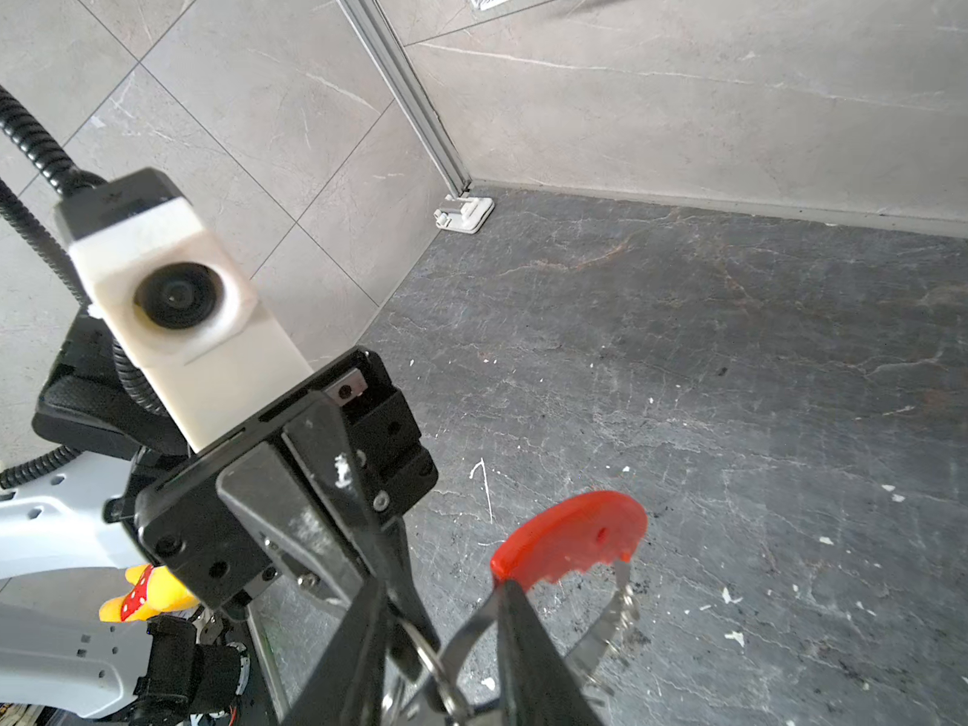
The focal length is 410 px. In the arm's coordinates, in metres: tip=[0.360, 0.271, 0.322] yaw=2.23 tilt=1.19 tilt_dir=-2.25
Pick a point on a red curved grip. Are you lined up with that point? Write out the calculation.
Red curved grip: pixel (544, 548)
Where the gripper would land if lowered vertically: (649, 674)
Error right in the image ≈ 0.014 m (as if seen from straight overhead; perspective puts the point's pixel left of the landing spot)
Error up in the image ≈ 0.015 m
Image right, in the arm's axes = (cos(yaw), sin(yaw)) = (cos(2.23), sin(2.23)) = (-0.612, 0.790)
Image up, in the arm's axes = (-sin(yaw), cos(yaw)) = (-0.790, -0.612)
Move = error right × image right + error up × image up = 0.014 × (-0.612, 0.790) + 0.015 × (-0.790, -0.612) = (-0.020, 0.002) m
New position = tip + move = (0.360, 0.271) + (-0.020, 0.002) = (0.340, 0.273) m
Distance to move = √((-0.020)² + 0.002²) = 0.02010 m
Lined up (within 0.02 m)? 0.02010 ≥ 0.02, so no
